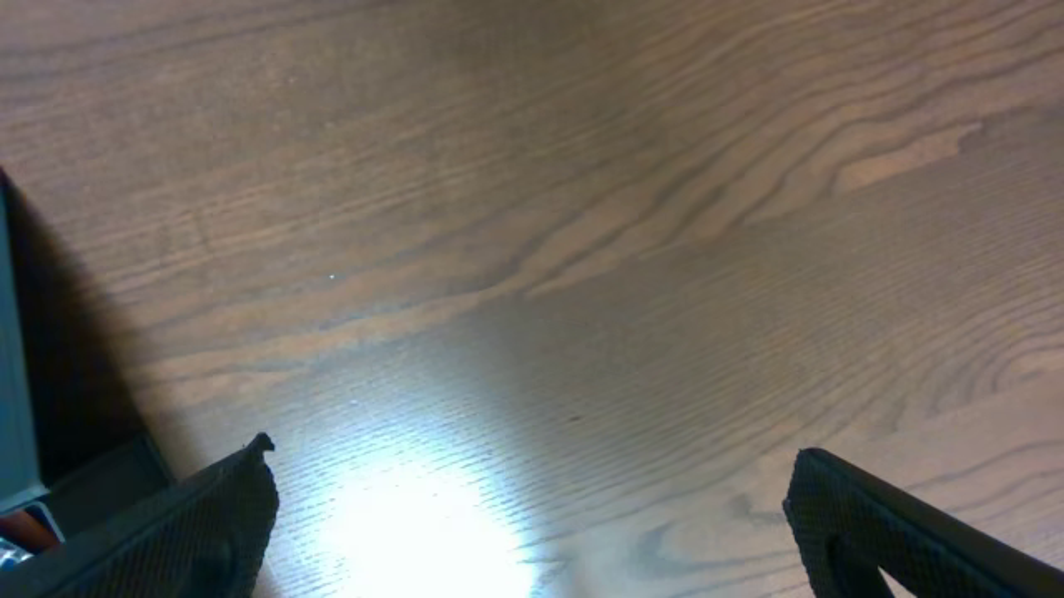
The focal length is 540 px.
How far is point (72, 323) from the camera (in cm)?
30.8
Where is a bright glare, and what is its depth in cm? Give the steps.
Location: (419, 540)
Edge pixels: (323, 532), (509, 532)
Size in the image = 509 - 323 = 186 px
Actual size: about 11.9 cm
Depth = focal length * actual size / size in the image = 540 * 11.9 / 186 = 34.5 cm
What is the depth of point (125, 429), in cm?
31.8
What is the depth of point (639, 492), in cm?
36.8
